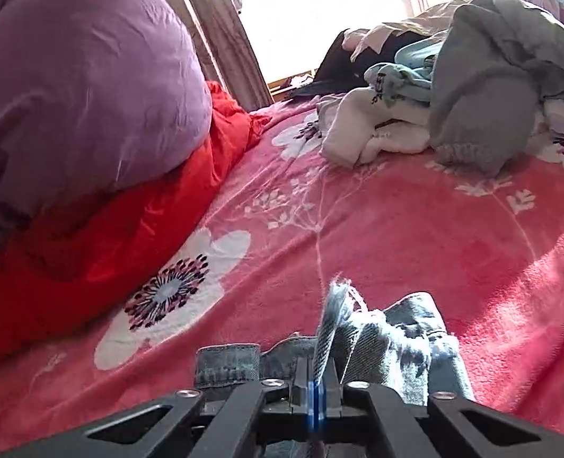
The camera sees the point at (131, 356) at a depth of 39.0 centimeters.
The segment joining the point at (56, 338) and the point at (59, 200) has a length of 19.2 centimeters.
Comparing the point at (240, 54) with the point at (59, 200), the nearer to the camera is the point at (59, 200).
